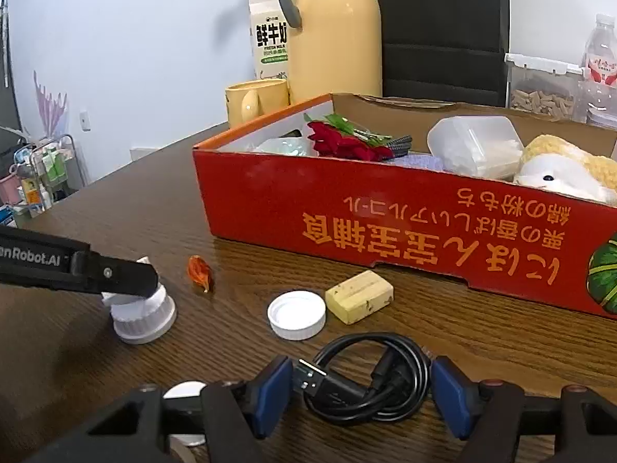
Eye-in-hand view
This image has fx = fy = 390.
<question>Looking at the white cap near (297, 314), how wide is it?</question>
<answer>Looks like 1.2 in.</answer>
